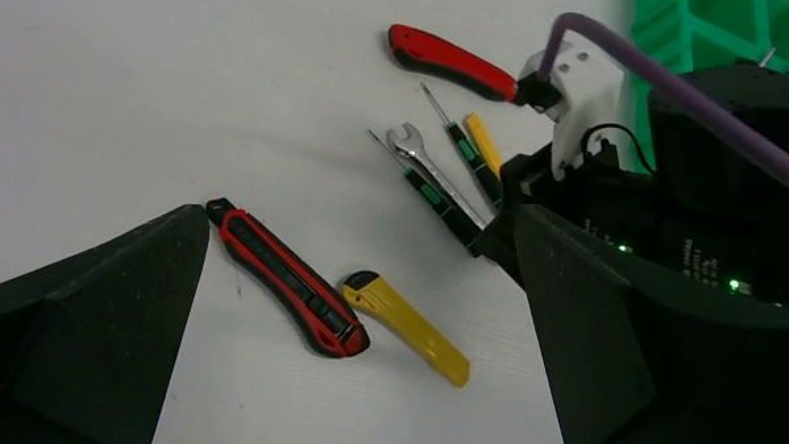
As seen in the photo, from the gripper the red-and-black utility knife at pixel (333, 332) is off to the left.
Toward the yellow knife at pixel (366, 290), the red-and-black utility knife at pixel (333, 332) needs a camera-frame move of 0.9 inches right, 1.0 inches up and 0.8 inches forward.
